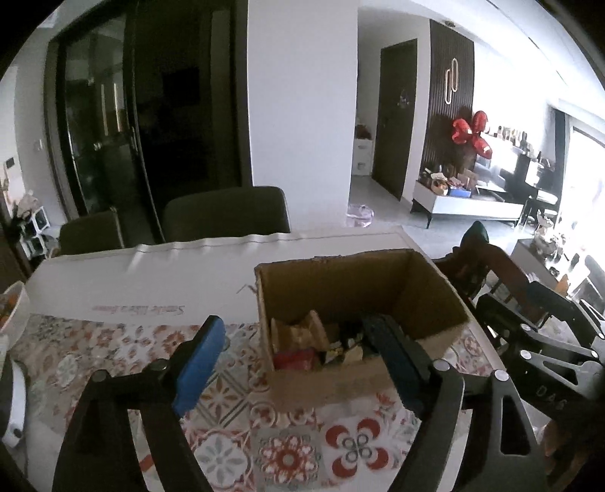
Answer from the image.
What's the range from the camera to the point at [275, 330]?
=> 13.1 in
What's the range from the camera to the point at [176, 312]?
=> 15.8 in
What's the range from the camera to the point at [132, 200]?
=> 50.3 in
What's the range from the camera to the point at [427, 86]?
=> 62.5 in
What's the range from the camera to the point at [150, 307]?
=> 16.0 in
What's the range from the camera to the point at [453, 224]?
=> 87.1 in
